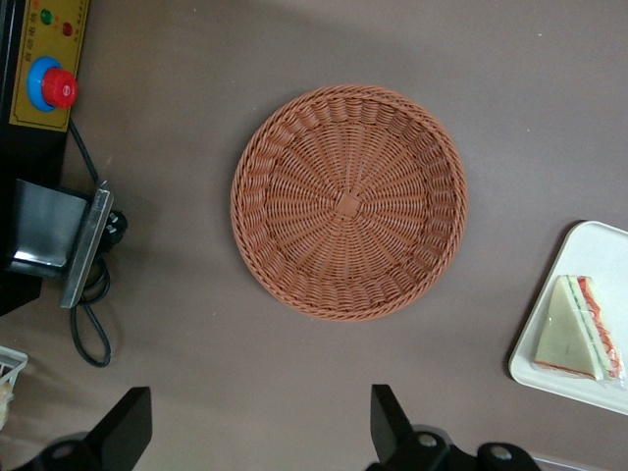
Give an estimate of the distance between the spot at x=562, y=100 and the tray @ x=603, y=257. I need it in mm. 237
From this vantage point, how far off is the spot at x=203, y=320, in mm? 550
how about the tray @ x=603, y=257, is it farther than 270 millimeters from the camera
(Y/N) Y
